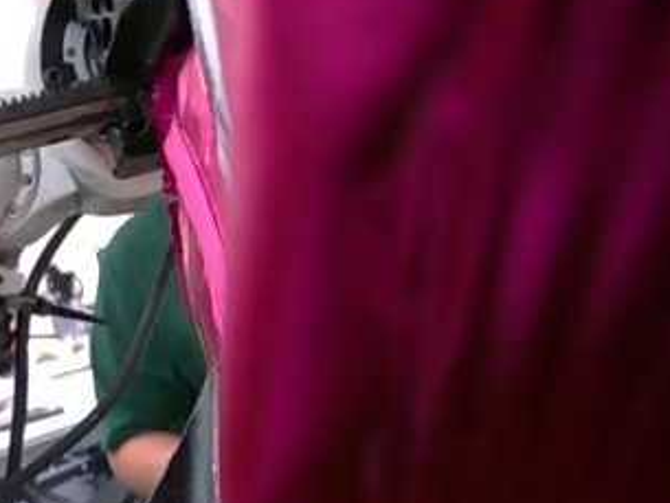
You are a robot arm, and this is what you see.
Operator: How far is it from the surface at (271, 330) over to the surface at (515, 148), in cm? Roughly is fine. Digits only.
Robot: 2
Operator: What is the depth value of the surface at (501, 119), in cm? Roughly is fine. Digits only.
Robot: 5
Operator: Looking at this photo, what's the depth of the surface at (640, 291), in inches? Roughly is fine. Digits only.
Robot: 2
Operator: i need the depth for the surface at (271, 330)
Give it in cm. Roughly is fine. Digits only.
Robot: 6
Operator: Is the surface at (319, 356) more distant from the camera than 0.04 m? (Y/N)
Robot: Y
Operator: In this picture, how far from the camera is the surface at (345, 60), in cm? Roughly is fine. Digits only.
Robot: 5
